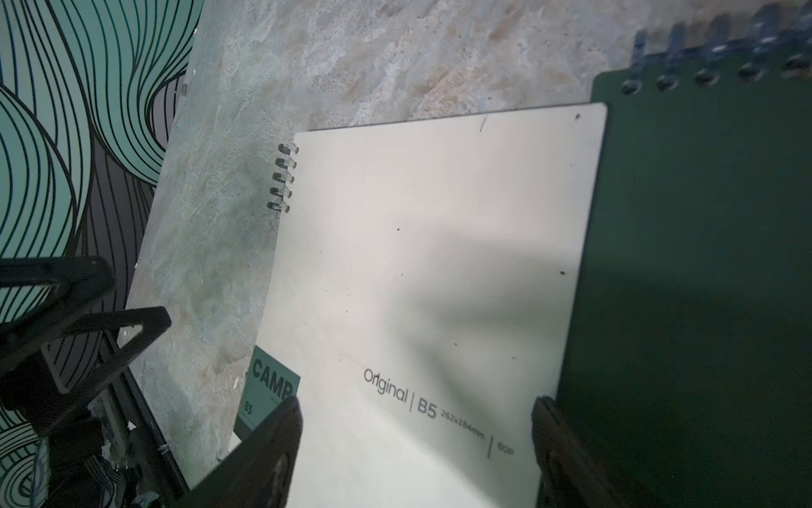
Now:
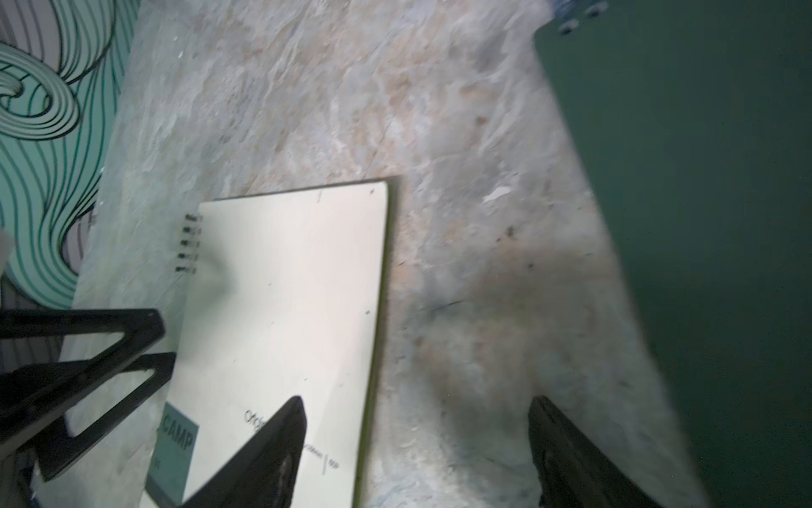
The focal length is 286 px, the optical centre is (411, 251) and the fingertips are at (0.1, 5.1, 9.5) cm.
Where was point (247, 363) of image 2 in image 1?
[365, 317]
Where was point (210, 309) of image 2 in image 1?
[311, 252]
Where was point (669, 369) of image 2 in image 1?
out of view
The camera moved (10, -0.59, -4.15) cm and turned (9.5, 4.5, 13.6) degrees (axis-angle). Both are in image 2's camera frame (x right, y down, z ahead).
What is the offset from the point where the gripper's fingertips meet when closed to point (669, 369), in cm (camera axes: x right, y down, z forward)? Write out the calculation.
Match in image 1: out of view, so can't triangulate
Depth by eye ≈ 8.3 cm
Right of the camera ≈ 7.5 cm
Down from the camera ≈ 3.2 cm
From the fingertips = (right, down, depth) − fingertips = (7.5, 3.2, 8.3) − (0.1, 5.1, 9.5) = (7.4, -1.9, -1.2) cm
Is that point where the fingertips would close? no
